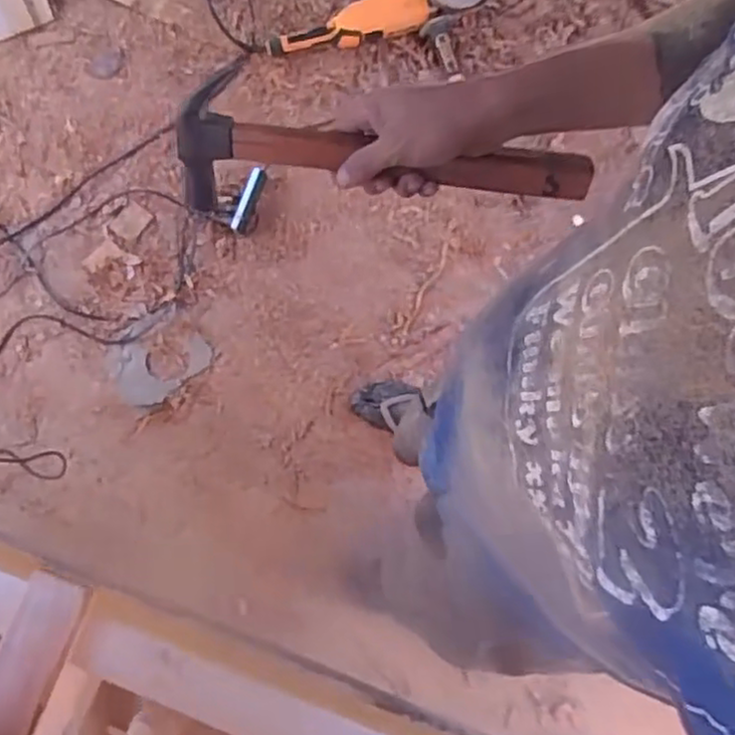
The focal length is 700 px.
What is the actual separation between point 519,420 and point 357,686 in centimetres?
30.9

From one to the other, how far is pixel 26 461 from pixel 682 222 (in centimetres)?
127.1

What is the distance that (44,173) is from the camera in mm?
1484

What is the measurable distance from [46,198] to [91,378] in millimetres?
430

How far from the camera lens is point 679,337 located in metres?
0.263

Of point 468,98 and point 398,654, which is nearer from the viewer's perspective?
point 468,98

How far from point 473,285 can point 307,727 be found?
1179 millimetres

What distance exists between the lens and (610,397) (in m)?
0.294

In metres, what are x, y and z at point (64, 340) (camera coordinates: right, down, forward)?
(-0.640, -0.058, 1.419)

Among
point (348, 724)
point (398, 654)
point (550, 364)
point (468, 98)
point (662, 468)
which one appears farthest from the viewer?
point (398, 654)

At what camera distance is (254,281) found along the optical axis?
1479 mm

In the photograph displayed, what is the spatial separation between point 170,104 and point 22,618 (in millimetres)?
1322

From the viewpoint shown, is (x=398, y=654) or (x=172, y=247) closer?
(x=398, y=654)

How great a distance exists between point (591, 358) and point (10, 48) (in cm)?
161.2

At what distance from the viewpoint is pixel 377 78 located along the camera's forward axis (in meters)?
1.572

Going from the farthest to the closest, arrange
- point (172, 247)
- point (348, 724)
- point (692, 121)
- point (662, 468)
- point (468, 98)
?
1. point (172, 247)
2. point (468, 98)
3. point (348, 724)
4. point (692, 121)
5. point (662, 468)

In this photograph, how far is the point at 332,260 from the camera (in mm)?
1498

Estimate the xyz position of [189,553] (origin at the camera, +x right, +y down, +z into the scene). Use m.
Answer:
(-0.321, 0.328, 1.236)

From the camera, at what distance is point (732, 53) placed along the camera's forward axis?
0.276 m

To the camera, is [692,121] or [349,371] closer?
[692,121]

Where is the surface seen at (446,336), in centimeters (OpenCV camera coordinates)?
(15.8, -6.8, 148.9)

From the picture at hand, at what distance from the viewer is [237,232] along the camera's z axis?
1.481 m

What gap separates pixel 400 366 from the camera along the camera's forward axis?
1457mm
